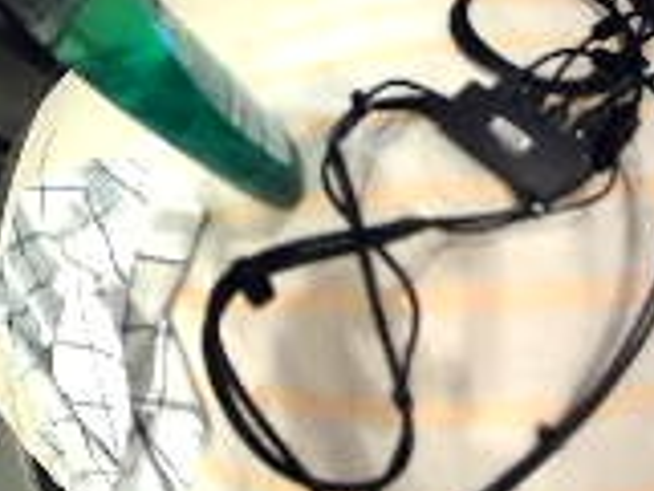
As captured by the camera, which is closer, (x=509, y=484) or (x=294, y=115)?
(x=509, y=484)

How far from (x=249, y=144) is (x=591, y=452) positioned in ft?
0.91

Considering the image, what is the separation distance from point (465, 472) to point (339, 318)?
125 millimetres

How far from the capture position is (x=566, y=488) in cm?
13.5

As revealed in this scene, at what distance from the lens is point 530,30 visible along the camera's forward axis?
0.648 ft

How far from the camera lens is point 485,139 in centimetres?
17.8

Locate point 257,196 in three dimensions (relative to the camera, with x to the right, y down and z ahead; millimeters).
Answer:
(-46, -32, 216)

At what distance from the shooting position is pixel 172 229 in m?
0.26

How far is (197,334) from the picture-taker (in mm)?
237

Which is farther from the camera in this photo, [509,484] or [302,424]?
[302,424]

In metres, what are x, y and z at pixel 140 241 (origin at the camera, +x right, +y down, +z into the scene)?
(-0.168, -0.002, 0.272)

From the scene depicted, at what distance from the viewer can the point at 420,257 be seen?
0.635 ft

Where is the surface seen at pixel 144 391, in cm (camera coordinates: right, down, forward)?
(-15.6, 12.3, 23.9)

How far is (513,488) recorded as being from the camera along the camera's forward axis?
5.86 inches

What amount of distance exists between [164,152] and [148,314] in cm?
15.2

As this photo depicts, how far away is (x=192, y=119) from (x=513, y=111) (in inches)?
7.30

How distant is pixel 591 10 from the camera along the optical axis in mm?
180

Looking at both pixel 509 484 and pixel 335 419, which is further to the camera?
pixel 335 419

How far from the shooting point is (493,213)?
16.8 centimetres

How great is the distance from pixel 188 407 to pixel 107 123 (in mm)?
369

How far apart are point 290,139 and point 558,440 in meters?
0.26
